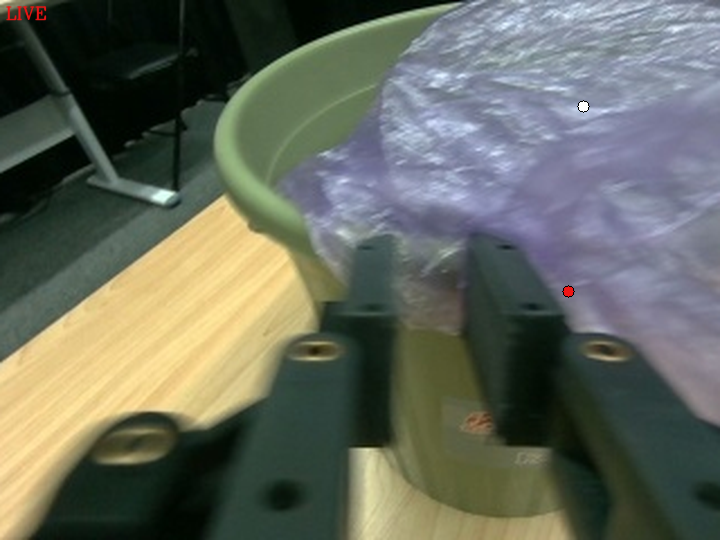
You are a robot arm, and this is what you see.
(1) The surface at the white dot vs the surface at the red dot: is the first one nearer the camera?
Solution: no
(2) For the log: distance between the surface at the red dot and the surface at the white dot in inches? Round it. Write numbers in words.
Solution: two inches
